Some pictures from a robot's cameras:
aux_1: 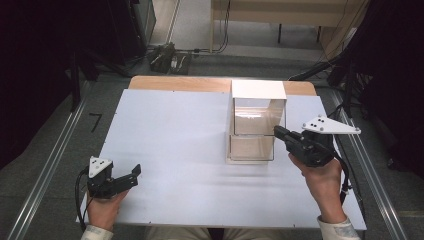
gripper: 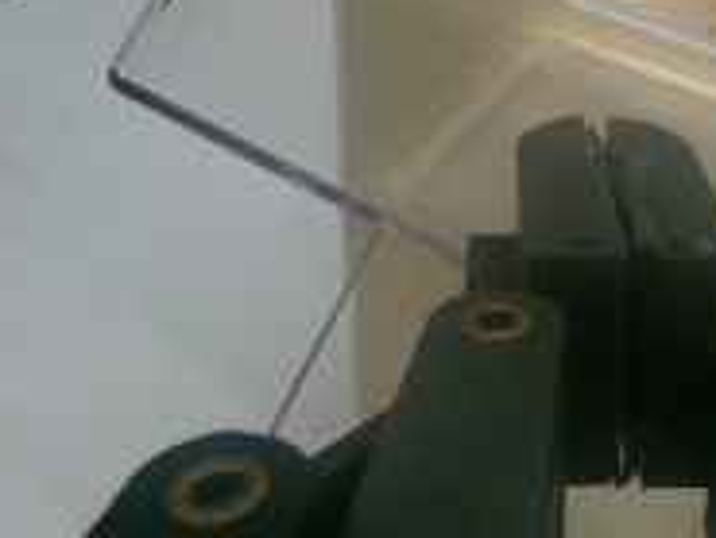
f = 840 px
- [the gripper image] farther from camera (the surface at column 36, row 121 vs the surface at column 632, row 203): the surface at column 36, row 121
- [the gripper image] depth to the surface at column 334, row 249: 390 mm
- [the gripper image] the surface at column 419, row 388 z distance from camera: 70 mm
